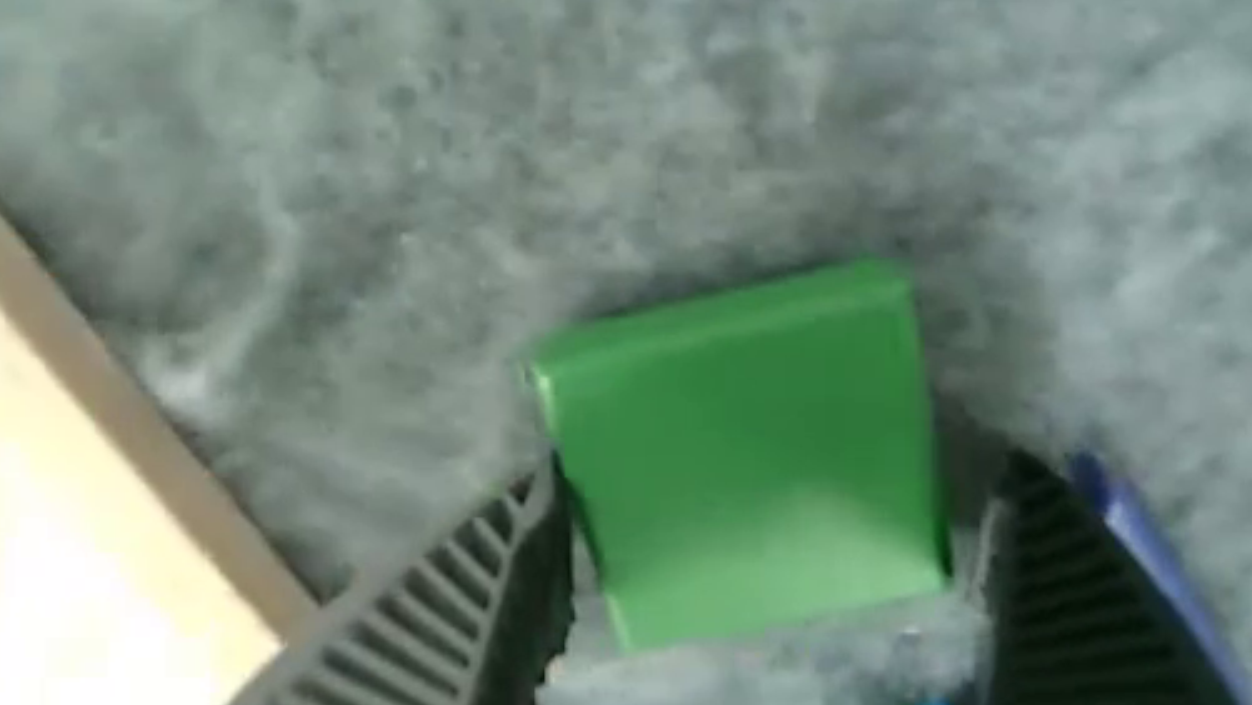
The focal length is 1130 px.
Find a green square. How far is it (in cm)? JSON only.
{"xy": [743, 433], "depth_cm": 10.9}
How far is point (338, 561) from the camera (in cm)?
12.3
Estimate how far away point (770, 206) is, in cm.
10.7
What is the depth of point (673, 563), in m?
0.115
